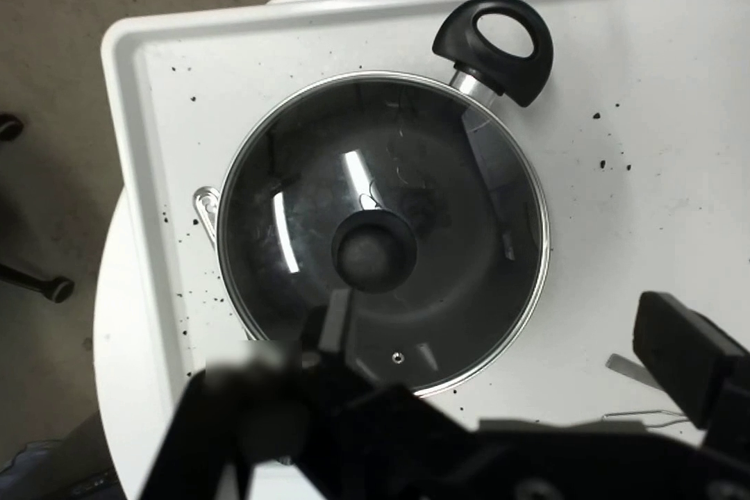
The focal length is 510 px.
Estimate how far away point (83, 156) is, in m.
1.25
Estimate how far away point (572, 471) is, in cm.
8.7
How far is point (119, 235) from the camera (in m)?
0.52
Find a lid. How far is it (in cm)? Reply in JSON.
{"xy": [318, 230], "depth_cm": 48.0}
